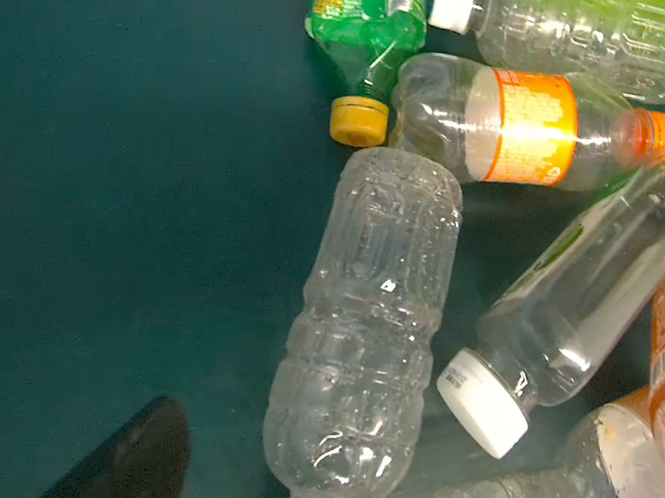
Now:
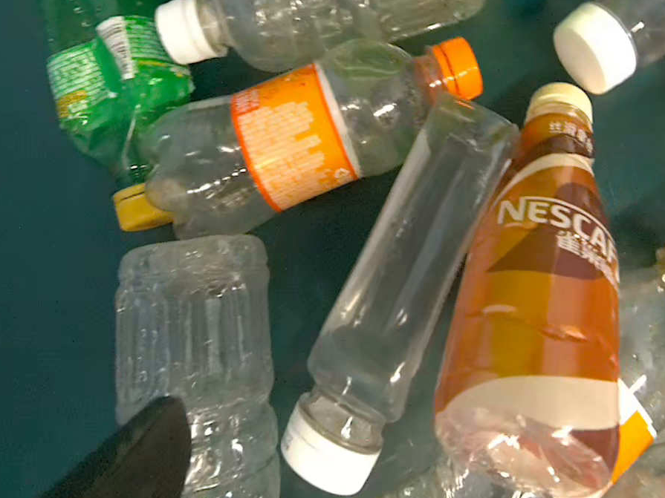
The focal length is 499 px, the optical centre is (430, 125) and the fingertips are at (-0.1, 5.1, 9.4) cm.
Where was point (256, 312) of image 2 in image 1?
[453, 253]
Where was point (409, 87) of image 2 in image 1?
[627, 132]
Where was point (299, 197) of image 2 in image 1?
[510, 175]
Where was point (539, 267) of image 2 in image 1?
out of view
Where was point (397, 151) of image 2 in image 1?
[598, 177]
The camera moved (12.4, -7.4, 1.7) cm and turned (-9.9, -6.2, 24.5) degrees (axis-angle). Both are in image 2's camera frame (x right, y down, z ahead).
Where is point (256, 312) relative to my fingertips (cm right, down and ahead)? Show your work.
In image 1: (453, 253)
Lens distortion: small
Without the rotation = (453, 253) rotated by (9.9, 6.2, -24.5) degrees = (538, 136)
Shift in x = 538 - 256 = 282 px
Pixels from centre = 538 - 430 = 108 px
Depth = (focal length × move right - pixels from centre × move ahead) / shift = (499 × 12.4 - 108 × 1.7) / 282 = (6187.6 - 183.6) / 282 = 6004 / 282 = 21.3 cm
Right of the camera ≈ -7.4 cm
Down from the camera ≈ 7.4 cm
Offset = (right, down, depth) - fingertips = (-7.4, 7.4, 21.3) - (-0.1, 5.1, 9.4) = (-7.3, 2.3, 11.9) cm
Between the fingers? no
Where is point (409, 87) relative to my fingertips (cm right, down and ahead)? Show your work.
In image 1: (627, 132)
Lens distortion: small
Without the rotation = (627, 132) rotated by (9.9, 6.2, -24.5) degrees = (662, -56)
Shift in x = 662 - 409 = 253 px
Pixels from centre = 662 - 430 = 232 px
Depth = (focal length × move right - pixels from centre × move ahead) / shift = (499 × 12.4 - 232 × 1.7) / 253 = (6187.6 - 394.4) / 253 = 5793.2 / 253 = 22.9 cm
Right of the camera ≈ -0.9 cm
Down from the camera ≈ -1.6 cm
Offset = (right, down, depth) - fingertips = (-0.9, -1.6, 22.9) - (-0.1, 5.1, 9.4) = (-0.8, -6.7, 13.5) cm
Between the fingers? no
